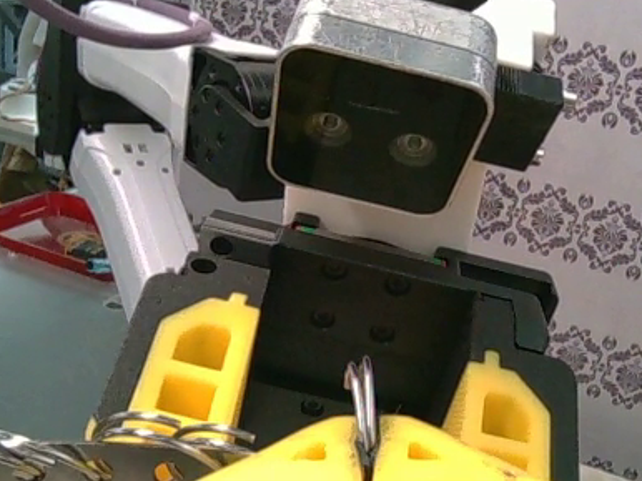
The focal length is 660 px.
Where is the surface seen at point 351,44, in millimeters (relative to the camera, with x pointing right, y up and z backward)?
(6, 37, -122)

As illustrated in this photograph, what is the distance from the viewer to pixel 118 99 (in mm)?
474

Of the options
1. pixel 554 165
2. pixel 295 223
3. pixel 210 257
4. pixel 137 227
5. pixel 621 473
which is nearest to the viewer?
pixel 210 257

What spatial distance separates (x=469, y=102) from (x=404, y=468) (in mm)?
73

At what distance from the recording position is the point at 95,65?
433 mm

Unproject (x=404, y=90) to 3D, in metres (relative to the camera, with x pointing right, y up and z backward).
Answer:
(0.016, 0.029, -0.125)

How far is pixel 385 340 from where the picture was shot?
0.17 m

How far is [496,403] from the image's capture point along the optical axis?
0.14 metres

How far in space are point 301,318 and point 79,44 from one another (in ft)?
1.16

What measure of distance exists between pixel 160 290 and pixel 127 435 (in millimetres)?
34

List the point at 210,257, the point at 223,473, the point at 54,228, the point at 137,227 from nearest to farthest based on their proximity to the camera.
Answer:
the point at 223,473
the point at 210,257
the point at 137,227
the point at 54,228

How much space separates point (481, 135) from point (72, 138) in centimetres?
40.7

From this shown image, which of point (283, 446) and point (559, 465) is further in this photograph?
point (559, 465)

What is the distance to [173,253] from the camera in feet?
1.44

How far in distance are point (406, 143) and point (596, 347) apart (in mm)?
573

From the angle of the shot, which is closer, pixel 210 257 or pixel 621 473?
pixel 210 257

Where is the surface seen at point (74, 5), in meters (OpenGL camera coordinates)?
(-0.170, 0.162, -0.454)

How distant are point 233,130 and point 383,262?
5.07 inches

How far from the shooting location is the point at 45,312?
72.2cm

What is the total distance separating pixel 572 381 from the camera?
5.81 inches

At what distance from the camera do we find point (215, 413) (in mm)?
130

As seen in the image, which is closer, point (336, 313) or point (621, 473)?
point (336, 313)

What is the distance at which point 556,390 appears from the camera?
145 mm
